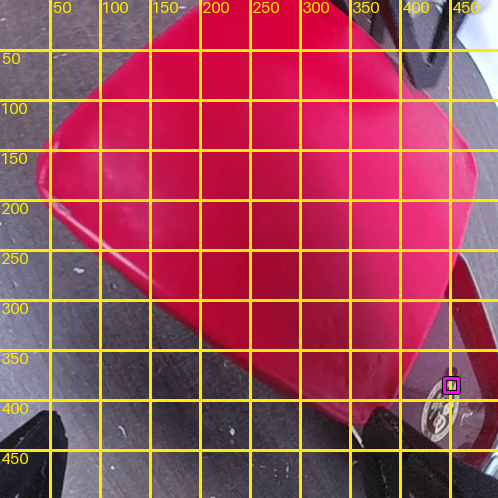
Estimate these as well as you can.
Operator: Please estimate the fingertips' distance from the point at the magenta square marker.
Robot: 260 mm
